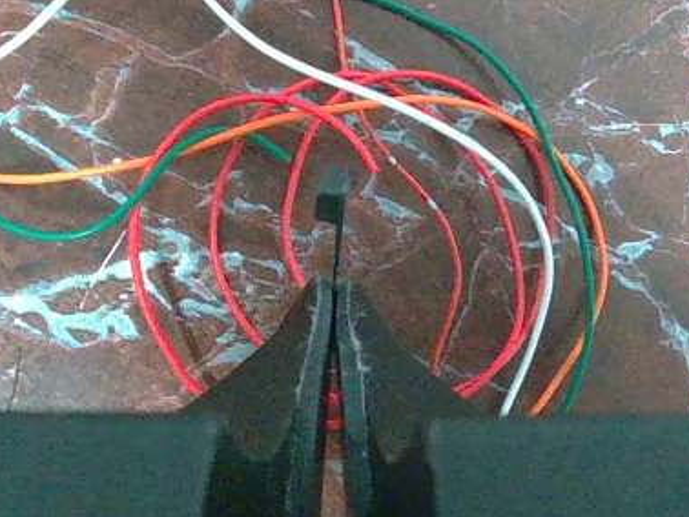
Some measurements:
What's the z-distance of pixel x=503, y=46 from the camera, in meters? 0.182
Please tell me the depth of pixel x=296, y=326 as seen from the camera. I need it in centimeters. 11.5
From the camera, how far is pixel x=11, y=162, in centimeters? 15.3
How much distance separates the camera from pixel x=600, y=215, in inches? 7.4
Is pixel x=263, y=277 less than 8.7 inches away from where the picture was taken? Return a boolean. True
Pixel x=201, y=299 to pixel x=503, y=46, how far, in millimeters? 100
